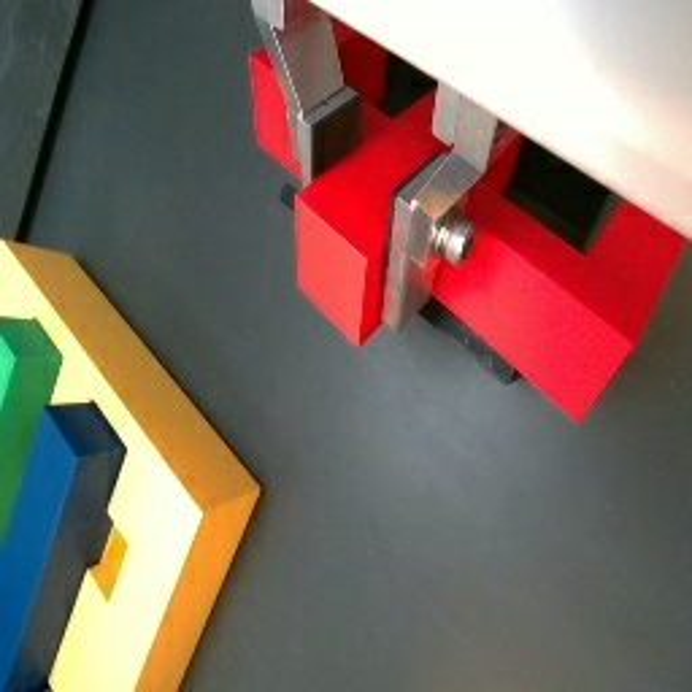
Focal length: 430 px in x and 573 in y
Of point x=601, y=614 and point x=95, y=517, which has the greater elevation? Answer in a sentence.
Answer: Of point x=601, y=614 and point x=95, y=517, point x=95, y=517 is higher.
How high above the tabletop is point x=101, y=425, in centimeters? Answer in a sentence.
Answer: Point x=101, y=425 is 5.9cm above the tabletop.
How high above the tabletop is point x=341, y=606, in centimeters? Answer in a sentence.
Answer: Point x=341, y=606 is 0.0cm above the tabletop.
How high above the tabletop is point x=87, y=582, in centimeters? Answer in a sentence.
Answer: Point x=87, y=582 is 5.3cm above the tabletop.
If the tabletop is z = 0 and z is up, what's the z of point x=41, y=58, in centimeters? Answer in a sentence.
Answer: Relative to the tabletop, the height of point x=41, y=58 is 2.0cm.
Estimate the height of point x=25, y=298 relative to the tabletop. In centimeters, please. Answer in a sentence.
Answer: Measured up from the tabletop, point x=25, y=298 is at 5.5cm.
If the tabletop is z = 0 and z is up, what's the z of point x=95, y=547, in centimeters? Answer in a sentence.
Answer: Measured up from the tabletop, point x=95, y=547 is at 5.1cm.
